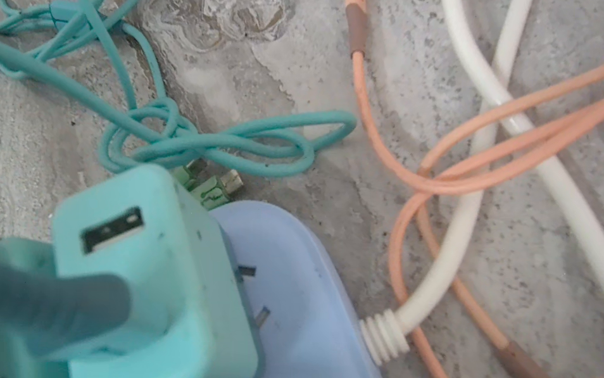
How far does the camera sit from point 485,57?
0.490ft

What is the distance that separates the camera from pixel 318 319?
0.107 metres

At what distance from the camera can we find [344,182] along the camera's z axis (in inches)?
5.84

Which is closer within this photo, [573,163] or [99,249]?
[99,249]

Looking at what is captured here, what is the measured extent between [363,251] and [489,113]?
0.052m

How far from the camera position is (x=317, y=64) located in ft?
0.540

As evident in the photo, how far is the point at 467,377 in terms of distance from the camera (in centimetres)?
12.3

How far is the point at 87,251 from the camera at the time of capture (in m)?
0.074

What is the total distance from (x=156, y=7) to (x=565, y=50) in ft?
0.534

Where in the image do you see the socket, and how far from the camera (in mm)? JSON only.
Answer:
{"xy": [295, 309], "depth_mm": 109}

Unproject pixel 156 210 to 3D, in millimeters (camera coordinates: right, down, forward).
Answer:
(-26, 4, 74)

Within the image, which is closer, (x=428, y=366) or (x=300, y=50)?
(x=428, y=366)

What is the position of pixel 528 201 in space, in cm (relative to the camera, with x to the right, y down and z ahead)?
(6.6, 0.4, 13.3)

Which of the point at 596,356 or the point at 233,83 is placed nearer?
the point at 596,356

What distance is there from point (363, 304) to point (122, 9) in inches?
6.20

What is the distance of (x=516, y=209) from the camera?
5.24 inches

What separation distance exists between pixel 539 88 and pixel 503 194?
34mm

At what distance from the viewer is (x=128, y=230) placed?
74mm
